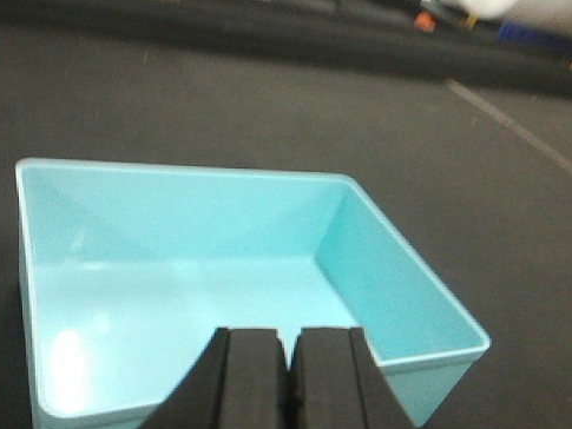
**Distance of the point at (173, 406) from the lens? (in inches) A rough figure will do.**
That's 3 inches.

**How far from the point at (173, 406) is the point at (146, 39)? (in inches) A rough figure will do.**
Approximately 41 inches.

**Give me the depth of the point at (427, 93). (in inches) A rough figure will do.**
About 53 inches from the camera.

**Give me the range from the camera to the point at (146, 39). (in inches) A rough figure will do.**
41 inches or so.

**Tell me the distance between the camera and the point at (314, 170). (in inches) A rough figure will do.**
Approximately 33 inches.

